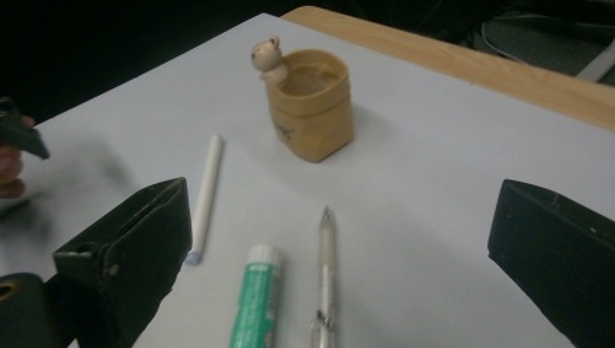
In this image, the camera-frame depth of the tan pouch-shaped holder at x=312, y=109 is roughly 25 centimetres.
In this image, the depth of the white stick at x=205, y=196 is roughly 28 centimetres.
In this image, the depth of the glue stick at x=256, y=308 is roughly 19 centimetres.
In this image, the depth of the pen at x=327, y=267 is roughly 23 centimetres.
